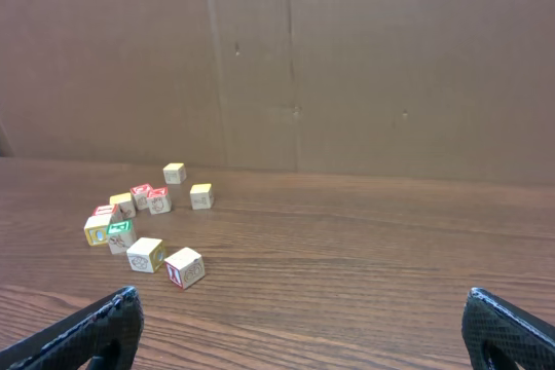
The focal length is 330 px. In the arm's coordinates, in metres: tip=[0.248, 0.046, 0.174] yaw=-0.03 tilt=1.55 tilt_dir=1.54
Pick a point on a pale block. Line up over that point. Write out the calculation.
Pale block: pixel (121, 234)
Going straight down, the gripper lands: below the image
Offset right in the image ≈ -0.239 m
Offset up in the image ≈ 0.285 m
Image right, in the arm's axes = (cos(yaw), sin(yaw)) = (cos(-0.03), sin(-0.03)) = (1.000, -0.030)
Image up, in the arm's axes = (-sin(yaw), cos(yaw)) = (0.030, 1.000)
Move = offset right · image right + offset up · image up = -0.239 · (1.000, -0.030) + 0.285 · (0.030, 1.000) = (-0.230, 0.292) m
Target = tip + move = (0.248, 0.046) + (-0.230, 0.292) = (0.018, 0.338) m
Distance to move = √((-0.230)² + 0.292²) = 0.372 m
Lined up to begin with (within 0.02 m)? 0.372 ≥ 0.02, so no
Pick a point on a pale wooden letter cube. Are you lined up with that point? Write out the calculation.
Pale wooden letter cube: pixel (185, 267)
Going straight down, the gripper lands: below the image
Offset right in the image ≈ -0.133 m
Offset up in the image ≈ 0.216 m
Image right, in the arm's axes = (cos(yaw), sin(yaw)) = (cos(-0.03), sin(-0.03)) = (1.000, -0.030)
Image up, in the arm's axes = (-sin(yaw), cos(yaw)) = (0.030, 1.000)
Move = offset right · image right + offset up · image up = -0.133 · (1.000, -0.030) + 0.216 · (0.030, 1.000) = (-0.127, 0.220) m
Target = tip + move = (0.248, 0.046) + (-0.127, 0.220) = (0.121, 0.266) m
Distance to move = √((-0.127)² + 0.220²) = 0.254 m
Lined up (within 0.02 m)? 0.254 ≥ 0.02, so no
